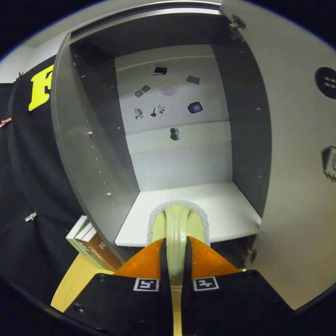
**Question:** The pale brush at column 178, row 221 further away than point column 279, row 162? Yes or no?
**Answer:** No.

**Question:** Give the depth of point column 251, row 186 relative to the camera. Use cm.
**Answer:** Around 36.1 centimetres.

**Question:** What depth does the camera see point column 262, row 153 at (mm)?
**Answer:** Around 283 millimetres.

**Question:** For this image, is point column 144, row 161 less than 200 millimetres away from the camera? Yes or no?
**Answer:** No.

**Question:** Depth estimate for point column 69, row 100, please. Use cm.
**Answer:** Around 22.0 centimetres.

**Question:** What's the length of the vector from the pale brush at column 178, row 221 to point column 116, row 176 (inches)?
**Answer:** Around 11.6 inches.

